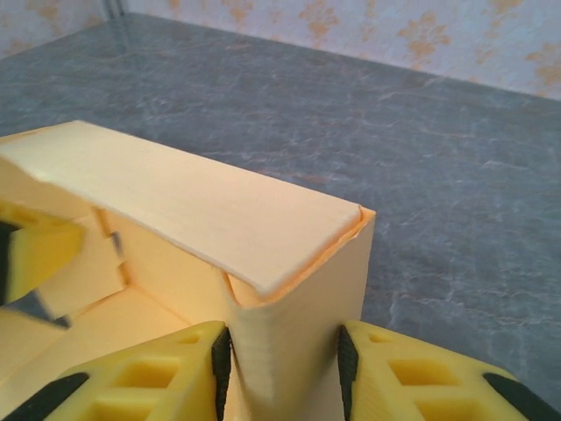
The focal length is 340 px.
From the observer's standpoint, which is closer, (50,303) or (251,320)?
(251,320)

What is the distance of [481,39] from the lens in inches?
14.96

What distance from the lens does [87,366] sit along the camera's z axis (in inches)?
2.62

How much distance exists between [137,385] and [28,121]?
40.5 cm

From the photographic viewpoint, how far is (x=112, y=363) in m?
0.067

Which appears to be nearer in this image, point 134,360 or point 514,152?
point 134,360

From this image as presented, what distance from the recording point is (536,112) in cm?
35.4

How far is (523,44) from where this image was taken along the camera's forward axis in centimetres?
36.3

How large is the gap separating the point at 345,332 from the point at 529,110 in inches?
15.31

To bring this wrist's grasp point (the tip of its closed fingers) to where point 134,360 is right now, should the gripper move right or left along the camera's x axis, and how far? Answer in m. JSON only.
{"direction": "left", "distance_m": 0.031}

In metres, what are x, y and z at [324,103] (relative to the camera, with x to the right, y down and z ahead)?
(0.045, -0.114, 0.375)

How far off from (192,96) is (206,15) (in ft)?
0.823

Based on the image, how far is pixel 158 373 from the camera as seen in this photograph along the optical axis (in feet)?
0.233

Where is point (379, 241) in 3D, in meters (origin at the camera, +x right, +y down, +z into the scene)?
(0.067, 0.024, 0.240)

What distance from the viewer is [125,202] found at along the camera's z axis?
0.091 metres

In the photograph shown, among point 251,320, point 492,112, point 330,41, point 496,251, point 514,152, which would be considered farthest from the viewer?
point 330,41

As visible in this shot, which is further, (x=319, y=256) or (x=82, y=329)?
(x=82, y=329)

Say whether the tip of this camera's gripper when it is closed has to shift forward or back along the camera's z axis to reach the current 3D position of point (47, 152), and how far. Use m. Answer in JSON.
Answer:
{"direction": "forward", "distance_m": 0.029}

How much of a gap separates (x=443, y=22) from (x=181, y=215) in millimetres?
428

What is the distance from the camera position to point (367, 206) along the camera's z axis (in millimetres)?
265

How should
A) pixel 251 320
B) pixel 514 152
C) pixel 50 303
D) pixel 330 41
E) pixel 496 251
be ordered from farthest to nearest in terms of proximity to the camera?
pixel 330 41 → pixel 514 152 → pixel 496 251 → pixel 50 303 → pixel 251 320

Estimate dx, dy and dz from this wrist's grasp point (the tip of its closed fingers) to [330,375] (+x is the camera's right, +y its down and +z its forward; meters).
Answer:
(0.013, 0.013, 0.005)

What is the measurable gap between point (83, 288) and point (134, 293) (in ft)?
0.089

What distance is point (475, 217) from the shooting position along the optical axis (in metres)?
0.254

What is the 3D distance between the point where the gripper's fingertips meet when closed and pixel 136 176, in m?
0.064

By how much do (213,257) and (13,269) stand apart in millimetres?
119

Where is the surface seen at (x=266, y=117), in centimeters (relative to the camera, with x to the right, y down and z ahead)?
(-1.9, -9.5, 35.9)
